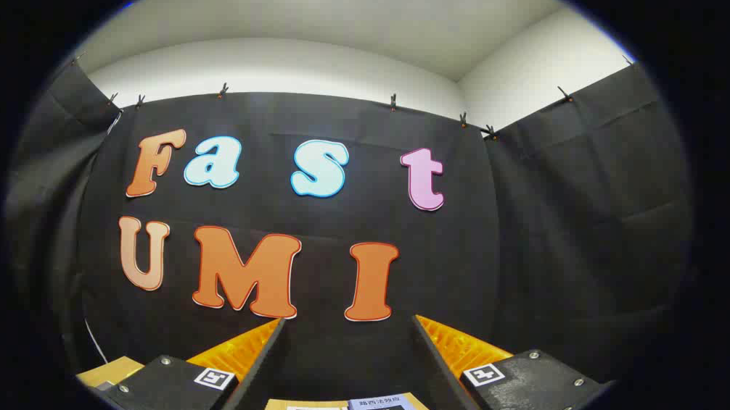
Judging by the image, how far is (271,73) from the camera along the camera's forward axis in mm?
1392

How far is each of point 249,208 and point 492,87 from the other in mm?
2188

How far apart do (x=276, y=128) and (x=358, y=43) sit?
5.681 feet

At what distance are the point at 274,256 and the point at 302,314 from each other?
24.0 cm

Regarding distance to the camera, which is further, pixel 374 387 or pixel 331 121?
pixel 331 121

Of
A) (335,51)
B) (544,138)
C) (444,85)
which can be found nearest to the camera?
(544,138)

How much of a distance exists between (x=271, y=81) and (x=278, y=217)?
1272mm

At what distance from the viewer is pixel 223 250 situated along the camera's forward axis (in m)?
0.682

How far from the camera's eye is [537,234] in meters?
0.810

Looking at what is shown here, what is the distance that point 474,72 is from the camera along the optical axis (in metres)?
1.873

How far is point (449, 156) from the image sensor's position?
3.393 feet

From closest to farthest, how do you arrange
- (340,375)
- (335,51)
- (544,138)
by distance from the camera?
(340,375)
(544,138)
(335,51)

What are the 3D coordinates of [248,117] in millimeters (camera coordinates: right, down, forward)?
(-491, -443, 875)

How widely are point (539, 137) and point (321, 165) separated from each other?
995 millimetres

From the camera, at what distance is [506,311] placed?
806 mm

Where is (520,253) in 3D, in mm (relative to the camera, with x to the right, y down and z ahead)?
(680, 227, 854)

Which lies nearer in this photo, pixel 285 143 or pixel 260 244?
pixel 260 244

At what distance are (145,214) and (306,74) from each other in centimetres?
151.9

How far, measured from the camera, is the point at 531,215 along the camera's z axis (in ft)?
2.803

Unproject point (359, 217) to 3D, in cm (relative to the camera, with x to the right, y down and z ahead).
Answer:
(-1.9, 5.1, 83.7)

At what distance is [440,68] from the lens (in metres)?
2.025

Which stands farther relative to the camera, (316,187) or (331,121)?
(331,121)

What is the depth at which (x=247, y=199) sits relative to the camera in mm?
762
